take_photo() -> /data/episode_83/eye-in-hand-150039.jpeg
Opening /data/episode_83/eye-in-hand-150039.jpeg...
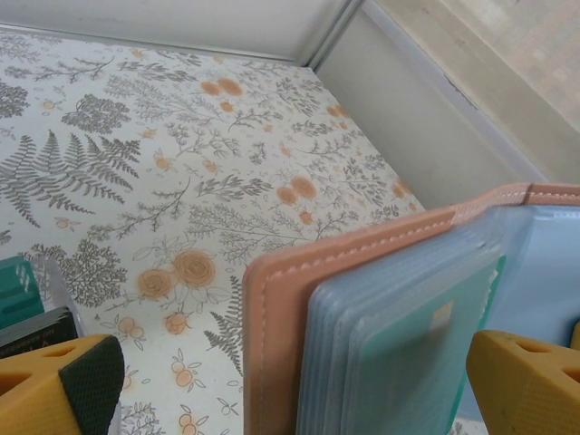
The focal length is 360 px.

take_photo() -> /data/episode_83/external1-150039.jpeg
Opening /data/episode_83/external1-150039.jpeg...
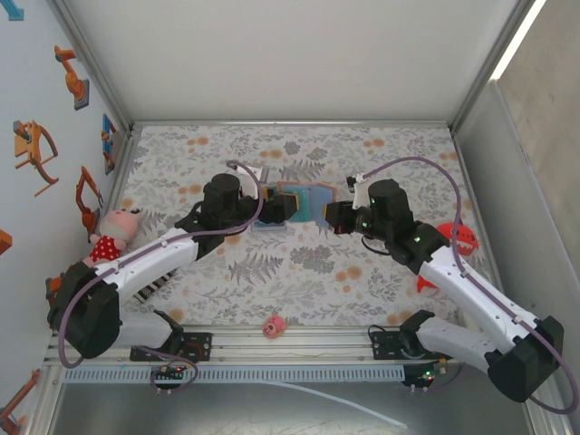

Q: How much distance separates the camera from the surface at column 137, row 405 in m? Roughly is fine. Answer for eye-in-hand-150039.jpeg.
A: 0.25m.
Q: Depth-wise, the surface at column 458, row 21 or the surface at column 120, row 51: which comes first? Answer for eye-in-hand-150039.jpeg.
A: The surface at column 120, row 51.
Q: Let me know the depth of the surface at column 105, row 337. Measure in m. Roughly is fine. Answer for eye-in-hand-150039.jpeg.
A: 0.09m.
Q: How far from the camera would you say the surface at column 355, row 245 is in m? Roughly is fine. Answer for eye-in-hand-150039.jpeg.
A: 0.08m.
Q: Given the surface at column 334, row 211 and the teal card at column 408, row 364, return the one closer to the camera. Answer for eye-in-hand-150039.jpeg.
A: The teal card at column 408, row 364.
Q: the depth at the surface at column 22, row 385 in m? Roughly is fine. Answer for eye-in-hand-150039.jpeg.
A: 0.07m.
